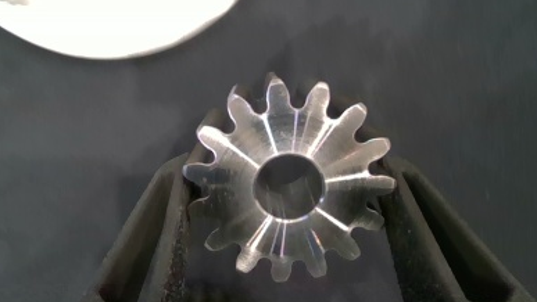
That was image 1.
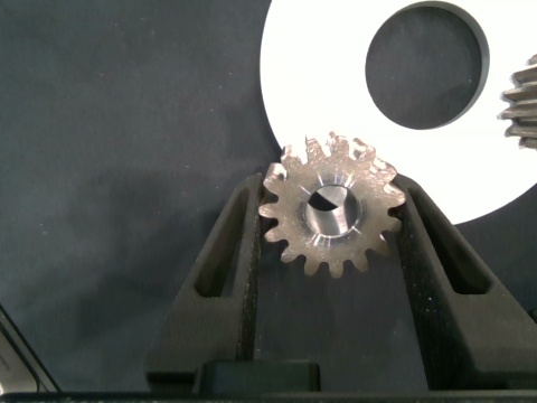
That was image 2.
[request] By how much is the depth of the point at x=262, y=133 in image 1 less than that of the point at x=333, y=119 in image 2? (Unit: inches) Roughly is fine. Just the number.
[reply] 2
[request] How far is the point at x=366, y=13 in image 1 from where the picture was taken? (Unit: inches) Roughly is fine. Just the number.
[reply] 7
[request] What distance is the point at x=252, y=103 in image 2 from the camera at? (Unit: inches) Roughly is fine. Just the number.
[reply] 6
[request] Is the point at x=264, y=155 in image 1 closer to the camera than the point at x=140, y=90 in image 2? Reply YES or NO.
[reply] YES
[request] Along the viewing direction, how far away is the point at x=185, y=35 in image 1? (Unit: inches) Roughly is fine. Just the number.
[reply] 7
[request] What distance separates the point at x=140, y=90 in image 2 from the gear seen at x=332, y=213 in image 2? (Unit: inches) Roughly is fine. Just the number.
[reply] 4
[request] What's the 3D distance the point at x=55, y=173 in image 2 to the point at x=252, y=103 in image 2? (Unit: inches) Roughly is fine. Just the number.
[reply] 4
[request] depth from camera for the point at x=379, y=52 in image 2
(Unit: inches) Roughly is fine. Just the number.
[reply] 6
